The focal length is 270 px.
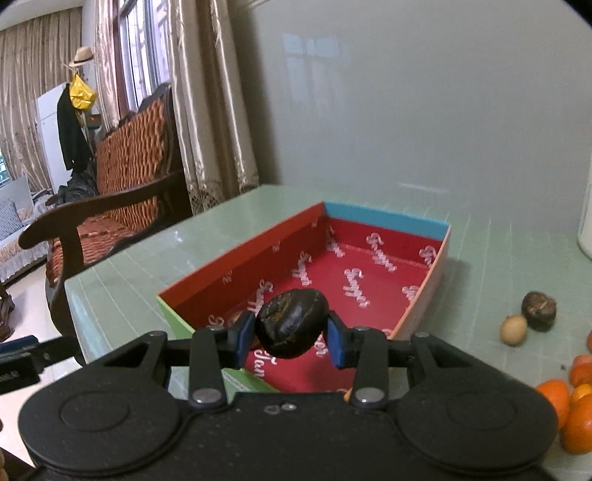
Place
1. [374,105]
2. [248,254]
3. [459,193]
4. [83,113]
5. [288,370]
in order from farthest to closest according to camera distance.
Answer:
[83,113], [374,105], [459,193], [248,254], [288,370]

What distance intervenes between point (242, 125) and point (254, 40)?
0.26 m

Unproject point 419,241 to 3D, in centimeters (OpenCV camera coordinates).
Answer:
(14.4, -1.2, 28.1)

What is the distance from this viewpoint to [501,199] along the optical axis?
381mm

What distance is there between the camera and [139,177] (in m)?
0.95

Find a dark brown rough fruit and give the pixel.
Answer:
(538,310)

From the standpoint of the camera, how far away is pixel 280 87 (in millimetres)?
610

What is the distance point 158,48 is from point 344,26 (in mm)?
1268

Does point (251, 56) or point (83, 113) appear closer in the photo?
point (251, 56)

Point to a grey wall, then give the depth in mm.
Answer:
[406,93], 424 mm

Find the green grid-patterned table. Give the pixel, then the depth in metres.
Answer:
(229,222), 0.496 metres

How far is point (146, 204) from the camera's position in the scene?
90.4 centimetres

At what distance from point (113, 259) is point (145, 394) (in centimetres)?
46.3

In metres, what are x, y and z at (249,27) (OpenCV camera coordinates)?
(-0.109, -0.626, 0.570)

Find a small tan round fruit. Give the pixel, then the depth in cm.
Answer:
[513,330], 16.0 cm

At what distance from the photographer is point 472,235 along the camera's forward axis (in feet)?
1.11

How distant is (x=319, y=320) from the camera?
121 millimetres

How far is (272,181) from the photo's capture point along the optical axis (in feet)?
2.54

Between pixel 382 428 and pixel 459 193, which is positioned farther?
pixel 459 193

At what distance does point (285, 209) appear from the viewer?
512 millimetres

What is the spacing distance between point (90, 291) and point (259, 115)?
611 mm
